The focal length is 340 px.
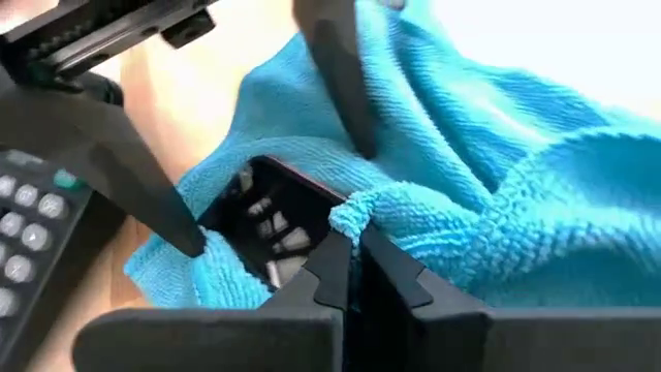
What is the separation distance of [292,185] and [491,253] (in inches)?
3.04

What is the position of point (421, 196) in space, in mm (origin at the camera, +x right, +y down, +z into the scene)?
(31, 4, 111)

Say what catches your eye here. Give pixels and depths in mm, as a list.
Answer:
- cloth [355,211]: 104 mm

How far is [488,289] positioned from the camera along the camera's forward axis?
0.098 metres

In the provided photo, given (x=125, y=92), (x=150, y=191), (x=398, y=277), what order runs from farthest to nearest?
(x=125, y=92) → (x=150, y=191) → (x=398, y=277)

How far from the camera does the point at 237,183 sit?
5.80 inches

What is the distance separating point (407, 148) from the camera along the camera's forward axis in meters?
0.134

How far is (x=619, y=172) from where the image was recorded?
0.101m

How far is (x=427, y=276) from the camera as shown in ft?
0.231

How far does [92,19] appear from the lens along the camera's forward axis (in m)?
0.119

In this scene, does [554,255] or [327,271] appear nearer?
[327,271]

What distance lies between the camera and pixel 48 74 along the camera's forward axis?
0.115m

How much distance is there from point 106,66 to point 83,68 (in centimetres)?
11.9

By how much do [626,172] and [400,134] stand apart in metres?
0.073

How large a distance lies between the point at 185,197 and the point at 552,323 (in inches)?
5.52

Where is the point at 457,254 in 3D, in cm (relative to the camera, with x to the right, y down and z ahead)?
(3.8, 2.1, 10.0)

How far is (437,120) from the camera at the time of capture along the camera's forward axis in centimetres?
14.2

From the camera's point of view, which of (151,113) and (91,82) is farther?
(151,113)
